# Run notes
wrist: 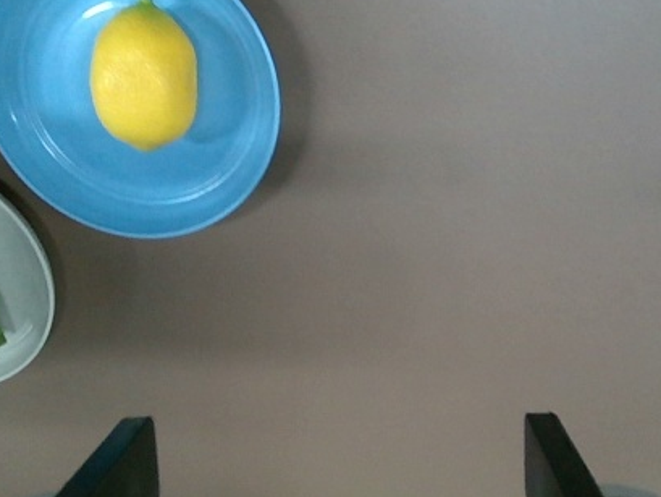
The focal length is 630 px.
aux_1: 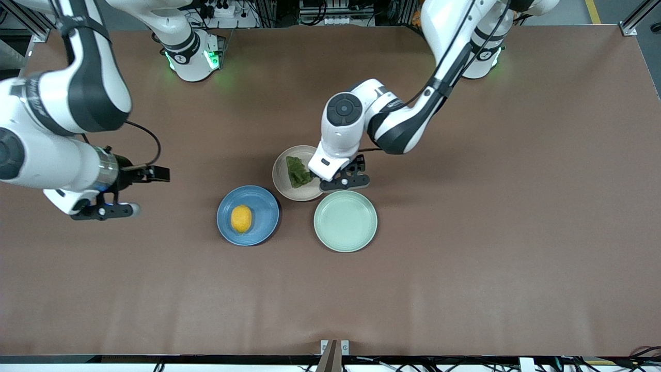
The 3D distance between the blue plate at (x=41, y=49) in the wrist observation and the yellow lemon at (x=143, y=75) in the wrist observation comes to 10.1 centimeters.
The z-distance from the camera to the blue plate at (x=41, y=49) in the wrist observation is 41.1 centimeters.
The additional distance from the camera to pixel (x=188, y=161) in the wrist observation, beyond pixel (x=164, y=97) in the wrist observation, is 7.1 centimeters.
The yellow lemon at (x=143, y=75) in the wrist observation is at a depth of 35.9 centimeters.
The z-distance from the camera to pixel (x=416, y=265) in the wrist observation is 46.1 centimeters.
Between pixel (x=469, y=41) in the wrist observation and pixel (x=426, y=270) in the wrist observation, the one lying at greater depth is pixel (x=426, y=270) in the wrist observation.
